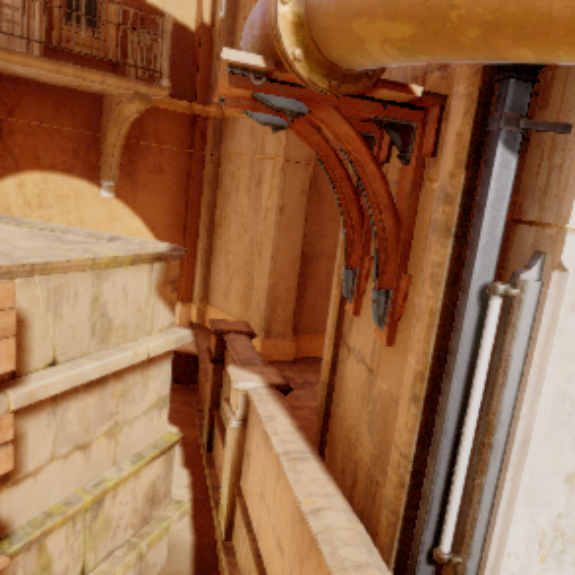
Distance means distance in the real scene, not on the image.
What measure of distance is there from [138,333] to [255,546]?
7.80 ft

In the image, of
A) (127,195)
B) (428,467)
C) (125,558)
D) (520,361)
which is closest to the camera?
(520,361)

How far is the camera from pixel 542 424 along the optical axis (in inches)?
113

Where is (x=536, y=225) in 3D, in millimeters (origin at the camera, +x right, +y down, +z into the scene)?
(1221, -290, 3018)

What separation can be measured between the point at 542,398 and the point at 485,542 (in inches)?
34.0

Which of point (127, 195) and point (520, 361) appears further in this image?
point (127, 195)

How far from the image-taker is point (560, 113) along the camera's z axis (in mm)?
2970

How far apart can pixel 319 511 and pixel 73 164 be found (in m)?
10.7

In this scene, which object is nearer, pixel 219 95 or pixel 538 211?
pixel 538 211

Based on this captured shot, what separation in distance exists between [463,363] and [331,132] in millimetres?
1744

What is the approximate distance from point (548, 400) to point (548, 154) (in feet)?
3.88

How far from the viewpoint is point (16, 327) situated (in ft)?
15.8

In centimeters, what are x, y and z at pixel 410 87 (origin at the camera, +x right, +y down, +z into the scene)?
(71, -109, 364)

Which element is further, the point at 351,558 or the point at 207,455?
the point at 207,455

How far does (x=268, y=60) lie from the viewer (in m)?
3.60

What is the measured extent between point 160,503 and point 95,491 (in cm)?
156

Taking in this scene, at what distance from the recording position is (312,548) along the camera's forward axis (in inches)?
152

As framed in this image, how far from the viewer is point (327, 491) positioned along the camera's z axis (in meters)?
4.21

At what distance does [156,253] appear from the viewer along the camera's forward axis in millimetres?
6418

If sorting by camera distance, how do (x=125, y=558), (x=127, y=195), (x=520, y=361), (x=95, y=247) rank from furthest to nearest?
(x=127, y=195), (x=125, y=558), (x=95, y=247), (x=520, y=361)

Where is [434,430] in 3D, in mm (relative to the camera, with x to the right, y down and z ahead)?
(787, 767, 3216)

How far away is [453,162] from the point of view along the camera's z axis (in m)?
3.25

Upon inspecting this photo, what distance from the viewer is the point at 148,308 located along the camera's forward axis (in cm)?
655
